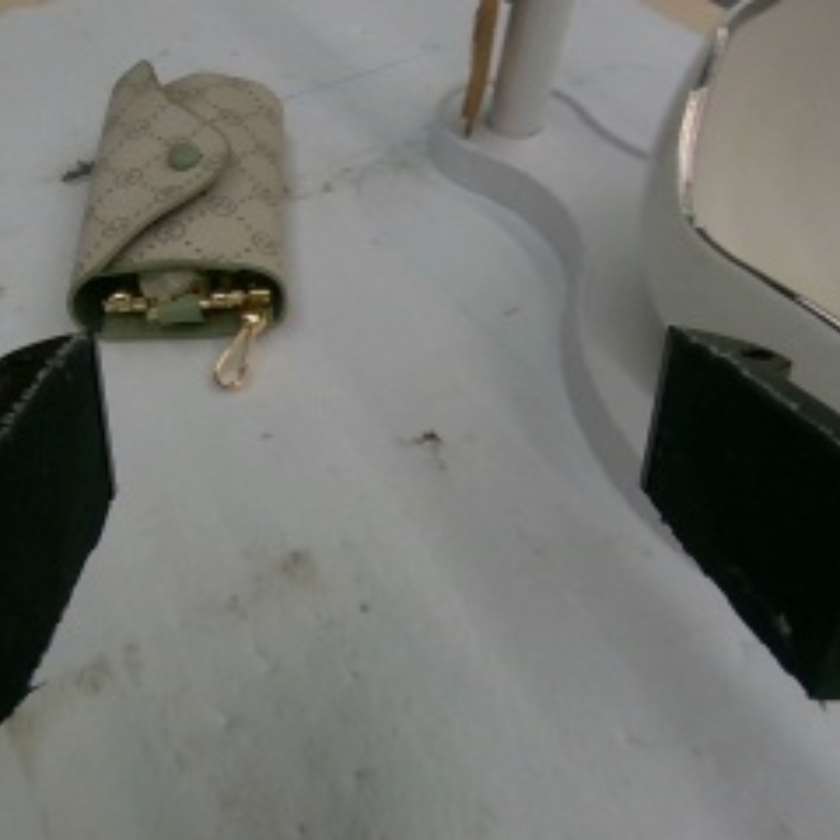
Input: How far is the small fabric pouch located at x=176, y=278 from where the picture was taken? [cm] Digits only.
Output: 21.5
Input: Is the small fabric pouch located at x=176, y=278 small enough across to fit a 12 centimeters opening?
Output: Yes
